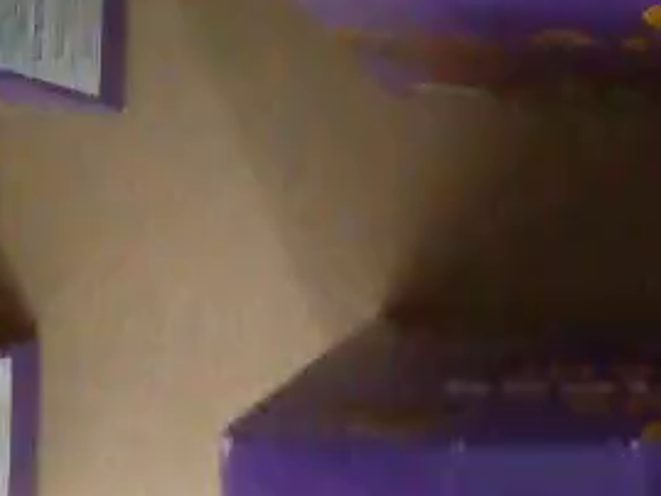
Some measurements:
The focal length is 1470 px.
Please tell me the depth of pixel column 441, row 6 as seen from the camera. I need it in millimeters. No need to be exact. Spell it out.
two hundred fourteen millimetres
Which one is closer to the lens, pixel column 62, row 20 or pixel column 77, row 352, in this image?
pixel column 62, row 20
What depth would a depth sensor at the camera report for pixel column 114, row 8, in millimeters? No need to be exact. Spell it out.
three hundred seventy-five millimetres
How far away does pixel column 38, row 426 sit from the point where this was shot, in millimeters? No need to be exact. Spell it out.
three hundred ninety-two millimetres
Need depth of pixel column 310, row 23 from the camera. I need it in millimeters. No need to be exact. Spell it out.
three hundred eighty-two millimetres
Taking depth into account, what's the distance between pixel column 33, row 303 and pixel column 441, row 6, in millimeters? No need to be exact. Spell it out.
two hundred six millimetres
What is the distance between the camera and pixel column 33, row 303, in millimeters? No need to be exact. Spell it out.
three hundred ninety-three millimetres
